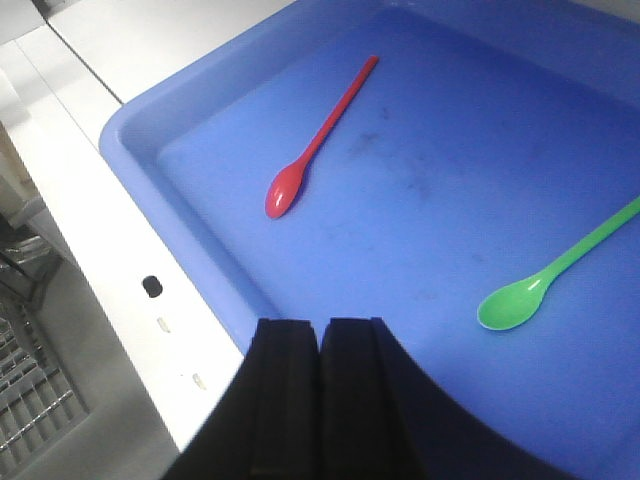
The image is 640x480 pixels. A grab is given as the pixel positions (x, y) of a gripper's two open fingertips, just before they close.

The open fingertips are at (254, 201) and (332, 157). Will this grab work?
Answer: No

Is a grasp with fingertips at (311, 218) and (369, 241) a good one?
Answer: No

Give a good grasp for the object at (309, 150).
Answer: [[263, 166], [336, 183]]

